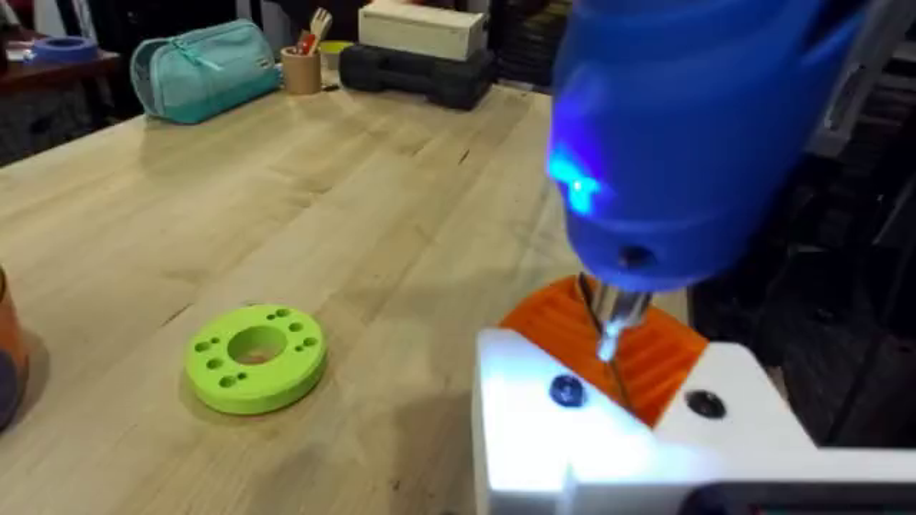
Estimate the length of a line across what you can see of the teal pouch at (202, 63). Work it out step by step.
Actual span ≈ 11.4 cm
Edges: (195, 31), (214, 115)
Span in the image = √((214 − 195)² + (115 − 31)²) = 86 px
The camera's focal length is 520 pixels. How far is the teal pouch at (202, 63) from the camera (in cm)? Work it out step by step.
Depth = focal length × actual span ÷ span in the image = 520 × 11.4 ÷ 86 = 68.9 cm
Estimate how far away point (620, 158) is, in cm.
8.6
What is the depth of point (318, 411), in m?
0.334
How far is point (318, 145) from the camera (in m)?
0.666
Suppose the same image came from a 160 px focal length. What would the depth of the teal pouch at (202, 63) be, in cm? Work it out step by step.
Depth = focal length × actual span ÷ span in the image = 160 × 11.4 ÷ 86 = 21.2 cm
